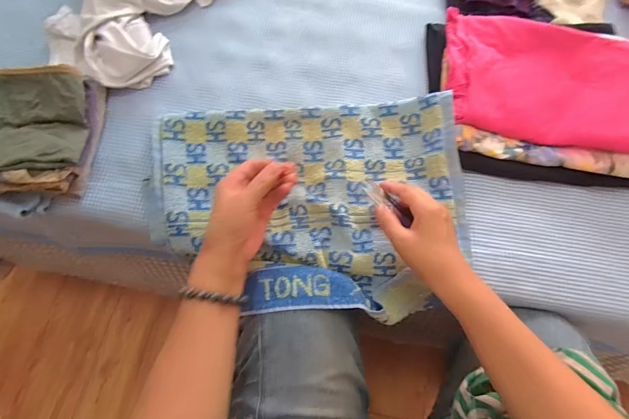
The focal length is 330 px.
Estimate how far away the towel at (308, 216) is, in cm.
43.3
